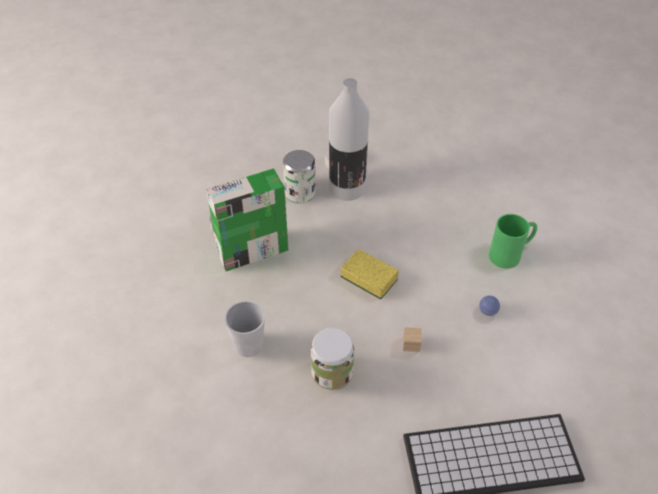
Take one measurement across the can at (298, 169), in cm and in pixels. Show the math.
Real size ≈ 12.4 cm
Endpoints: (298, 150), (300, 202)
Apparent size = √((300 − 298)² + (202 − 150)²) = 52 px
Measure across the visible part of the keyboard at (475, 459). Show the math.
Real size ≈ 29.9 cm
Endpoints: (410, 468), (573, 447)
Apparent size = √((573 − 410)² + (468 − 447)²) = 164 px
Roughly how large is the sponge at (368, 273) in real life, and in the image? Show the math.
Real size ≈ 11.3 cm
Endpoints: (346, 261), (391, 286)
Apparent size = √((391 − 346)² + (286 − 261)²) = 51 px
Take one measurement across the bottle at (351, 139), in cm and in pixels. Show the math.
Real size ≈ 8.4 cm
Endpoints: (329, 139), (367, 139)
Apparent size = 367 − 329 = 38 px
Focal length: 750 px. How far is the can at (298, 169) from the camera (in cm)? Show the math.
Distance = focal length × real size / apparent size = 750 × 12.4 / 52 = 178.8 cm
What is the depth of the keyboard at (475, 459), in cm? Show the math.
Distance = focal length × real size / apparent size = 750 × 29.9 / 164 = 136.7 cm
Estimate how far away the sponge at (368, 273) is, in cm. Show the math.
Distance = focal length × real size / apparent size = 750 × 11.3 / 51 = 166.2 cm
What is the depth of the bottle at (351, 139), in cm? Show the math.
Distance = focal length × real size / apparent size = 750 × 8.4 / 38 = 165.8 cm
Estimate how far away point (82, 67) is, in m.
2.128
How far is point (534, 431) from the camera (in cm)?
138.8
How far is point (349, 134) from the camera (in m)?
1.636
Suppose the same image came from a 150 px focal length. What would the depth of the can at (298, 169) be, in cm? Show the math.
Distance = focal length × real size / apparent size = 150 × 12.4 / 52 = 35.8 cm
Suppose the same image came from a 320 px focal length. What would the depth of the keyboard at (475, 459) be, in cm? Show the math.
Distance = focal length × real size / apparent size = 320 × 29.9 / 164 = 58.3 cm
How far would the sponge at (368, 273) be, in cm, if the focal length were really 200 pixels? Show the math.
Distance = focal length × real size / apparent size = 200 × 11.3 / 51 = 44.3 cm
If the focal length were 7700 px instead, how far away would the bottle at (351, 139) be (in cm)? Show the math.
Distance = focal length × real size / apparent size = 7700 × 8.4 / 38 = 1702.1 cm
